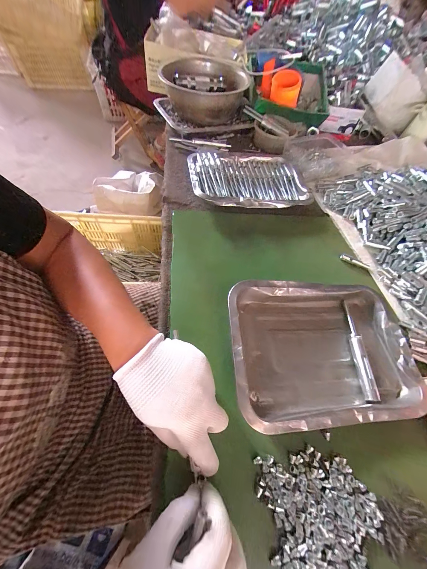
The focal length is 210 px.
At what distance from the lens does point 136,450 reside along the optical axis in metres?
0.330

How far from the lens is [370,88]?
642 mm

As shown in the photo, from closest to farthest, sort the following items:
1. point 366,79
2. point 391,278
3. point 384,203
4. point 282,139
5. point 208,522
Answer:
point 208,522 → point 391,278 → point 384,203 → point 282,139 → point 366,79

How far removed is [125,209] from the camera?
0.904 metres

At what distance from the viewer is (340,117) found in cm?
59.7

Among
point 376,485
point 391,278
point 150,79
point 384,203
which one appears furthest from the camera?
point 150,79

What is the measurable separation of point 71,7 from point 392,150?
228.3cm

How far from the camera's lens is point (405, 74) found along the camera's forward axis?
593mm

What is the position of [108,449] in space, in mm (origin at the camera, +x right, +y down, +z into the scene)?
(-160, 250, 323)

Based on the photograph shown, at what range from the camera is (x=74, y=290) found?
0.861 ft

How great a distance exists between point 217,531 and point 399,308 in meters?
0.404

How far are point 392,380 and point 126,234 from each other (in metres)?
0.916

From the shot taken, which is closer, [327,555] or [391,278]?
[327,555]

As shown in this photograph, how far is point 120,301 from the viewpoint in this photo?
0.262 m

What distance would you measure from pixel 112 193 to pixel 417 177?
0.964m

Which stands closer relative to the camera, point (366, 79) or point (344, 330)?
point (344, 330)

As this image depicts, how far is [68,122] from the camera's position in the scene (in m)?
1.538

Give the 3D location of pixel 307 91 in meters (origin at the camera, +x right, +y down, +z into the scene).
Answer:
(0.266, -0.544, 0.601)

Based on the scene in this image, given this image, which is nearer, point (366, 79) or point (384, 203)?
point (384, 203)

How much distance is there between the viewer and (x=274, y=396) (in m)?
0.272

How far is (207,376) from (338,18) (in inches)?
48.77

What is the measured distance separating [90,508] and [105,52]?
154.0 cm

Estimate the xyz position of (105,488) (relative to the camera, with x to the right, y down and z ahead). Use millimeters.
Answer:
(-154, 290, 303)
